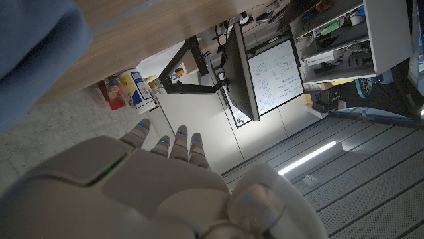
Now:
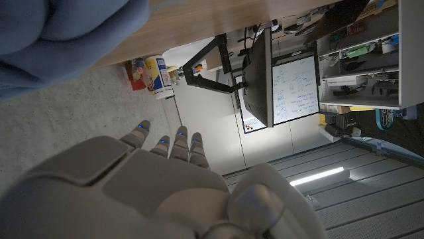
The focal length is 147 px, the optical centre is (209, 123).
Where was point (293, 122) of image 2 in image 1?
[281, 107]
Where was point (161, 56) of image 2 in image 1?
[135, 69]
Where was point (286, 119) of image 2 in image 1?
[274, 106]
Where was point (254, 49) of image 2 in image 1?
[228, 45]
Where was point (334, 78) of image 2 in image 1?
[313, 56]
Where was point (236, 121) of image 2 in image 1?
[227, 117]
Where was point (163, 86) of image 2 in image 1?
[143, 100]
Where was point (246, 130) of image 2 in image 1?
[238, 124]
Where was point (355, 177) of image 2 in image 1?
[347, 148]
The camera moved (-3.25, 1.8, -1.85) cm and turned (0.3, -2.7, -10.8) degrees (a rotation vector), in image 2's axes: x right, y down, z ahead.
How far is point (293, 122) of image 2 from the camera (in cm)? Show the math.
Same point in image 1: (281, 107)
Lens distortion: small
With the camera's turn undone = (281, 107) rotated by (-0.3, 2.7, 10.8) degrees = (291, 122)
Parallax in x = 291 - 293 = -2 px, too small to triangulate
Depth: about 238.4 cm
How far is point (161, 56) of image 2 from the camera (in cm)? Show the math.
Same point in image 1: (135, 69)
Lens distortion: small, but non-square pixels can throw off triangulation
Depth: about 81.1 cm
